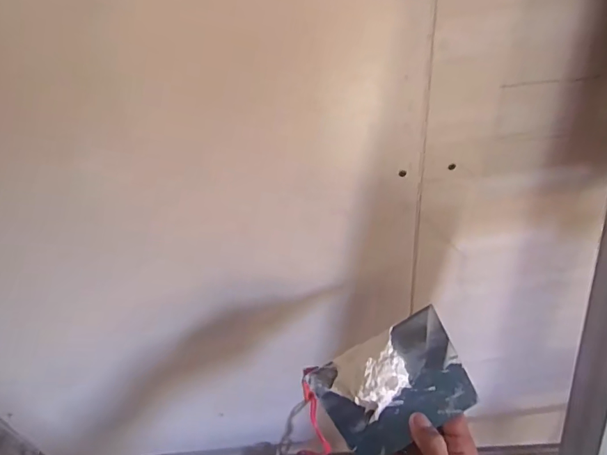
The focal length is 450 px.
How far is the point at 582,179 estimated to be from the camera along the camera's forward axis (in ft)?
1.411

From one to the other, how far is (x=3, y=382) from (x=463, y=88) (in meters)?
0.673

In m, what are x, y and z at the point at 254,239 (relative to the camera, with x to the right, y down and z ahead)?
(-0.050, 0.013, 0.463)

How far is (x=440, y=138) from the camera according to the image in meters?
0.401

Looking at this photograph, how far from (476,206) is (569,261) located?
15.0 cm

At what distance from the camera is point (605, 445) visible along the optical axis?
0.383 metres

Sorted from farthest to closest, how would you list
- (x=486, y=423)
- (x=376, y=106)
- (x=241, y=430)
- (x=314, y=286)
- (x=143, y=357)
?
(x=486, y=423), (x=241, y=430), (x=143, y=357), (x=314, y=286), (x=376, y=106)

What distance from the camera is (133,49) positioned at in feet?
1.120

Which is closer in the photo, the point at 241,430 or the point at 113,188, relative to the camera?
the point at 113,188

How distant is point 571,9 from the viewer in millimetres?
333

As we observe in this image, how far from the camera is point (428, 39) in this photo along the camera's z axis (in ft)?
1.129

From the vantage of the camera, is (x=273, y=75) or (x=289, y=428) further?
(x=289, y=428)

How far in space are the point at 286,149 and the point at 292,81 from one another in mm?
61

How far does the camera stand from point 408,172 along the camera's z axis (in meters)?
0.423

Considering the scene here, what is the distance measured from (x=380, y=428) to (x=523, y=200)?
0.270 m

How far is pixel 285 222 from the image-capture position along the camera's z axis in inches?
17.70

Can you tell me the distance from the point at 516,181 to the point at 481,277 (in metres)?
0.139

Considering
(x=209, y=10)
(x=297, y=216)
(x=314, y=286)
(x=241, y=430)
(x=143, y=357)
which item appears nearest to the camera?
(x=209, y=10)

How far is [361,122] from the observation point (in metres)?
0.387

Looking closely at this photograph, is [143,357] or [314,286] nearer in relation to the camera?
[314,286]

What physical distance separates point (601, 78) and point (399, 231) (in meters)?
0.220

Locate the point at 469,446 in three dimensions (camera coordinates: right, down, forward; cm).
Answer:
(14.8, 19.5, 39.1)

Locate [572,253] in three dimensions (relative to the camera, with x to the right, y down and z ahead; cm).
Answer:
(30.4, 3.0, 49.5)
